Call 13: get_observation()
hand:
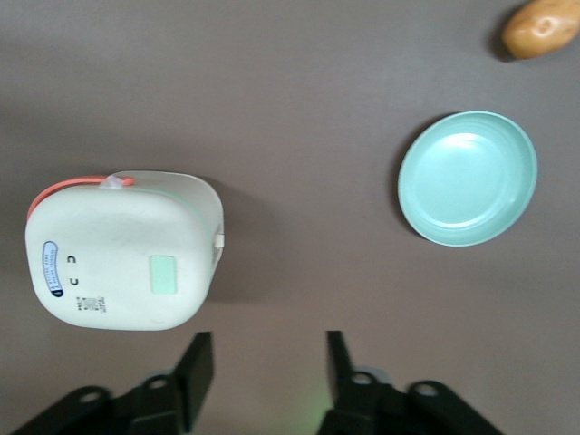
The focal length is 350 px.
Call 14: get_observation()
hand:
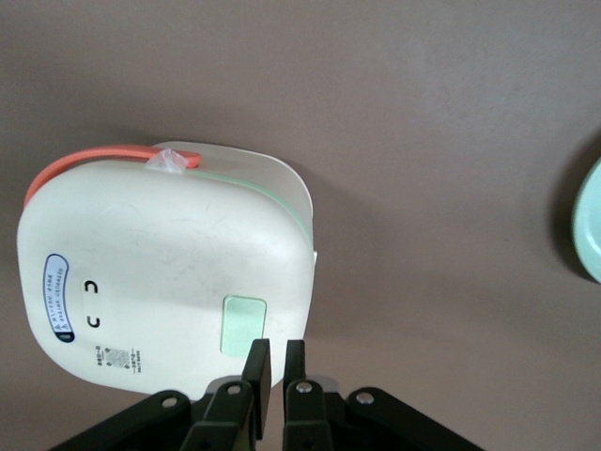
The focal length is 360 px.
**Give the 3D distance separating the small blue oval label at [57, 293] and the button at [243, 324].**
11.5 centimeters

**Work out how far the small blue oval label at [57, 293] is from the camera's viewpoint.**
21.8 centimeters

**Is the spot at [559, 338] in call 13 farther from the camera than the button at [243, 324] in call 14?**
yes

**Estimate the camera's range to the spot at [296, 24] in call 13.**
46.0 centimeters

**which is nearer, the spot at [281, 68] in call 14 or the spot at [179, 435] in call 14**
the spot at [179, 435] in call 14

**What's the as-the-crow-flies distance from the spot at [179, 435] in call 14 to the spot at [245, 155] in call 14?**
27.6 centimeters

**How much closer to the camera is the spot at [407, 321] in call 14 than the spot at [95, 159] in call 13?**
8.1 centimeters

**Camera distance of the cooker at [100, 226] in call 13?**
34.7 centimeters

